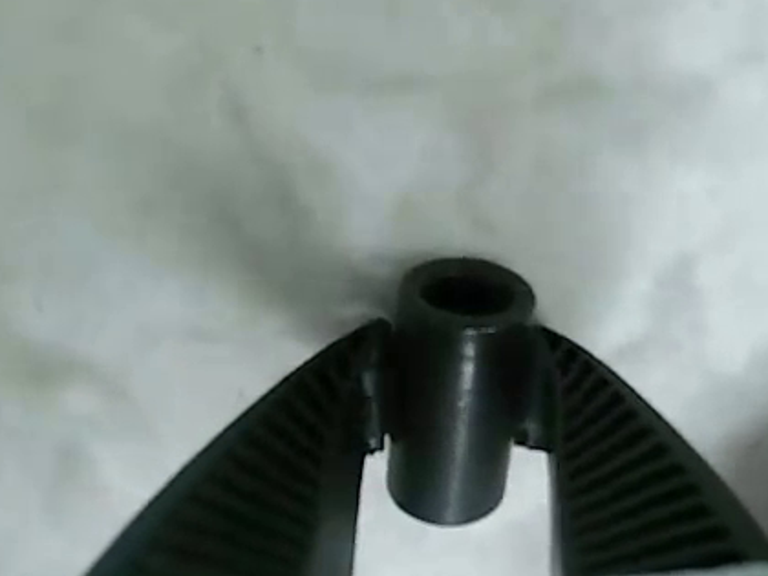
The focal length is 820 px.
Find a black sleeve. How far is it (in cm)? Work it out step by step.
Position in the image: (458, 403)
Edge pixels: (463, 258), (463, 523)
Size in pixels = 523 - 258 = 265 px
Actual size ≈ 4.3 cm
Distance from the camera = focal length * actual size / size in pixels = 820 * 4.3 / 265 = 13.3 cm
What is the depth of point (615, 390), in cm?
11.1
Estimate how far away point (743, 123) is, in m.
0.126
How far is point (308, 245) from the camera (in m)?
0.136
